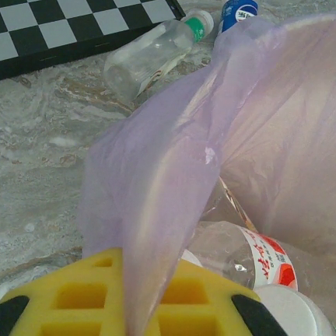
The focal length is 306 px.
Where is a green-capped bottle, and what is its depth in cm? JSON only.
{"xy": [151, 56], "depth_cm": 41.6}
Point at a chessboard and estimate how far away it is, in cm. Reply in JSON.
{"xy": [35, 17], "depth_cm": 40.9}
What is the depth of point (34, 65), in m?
0.413
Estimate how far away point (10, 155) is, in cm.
38.0
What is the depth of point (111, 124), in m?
0.423
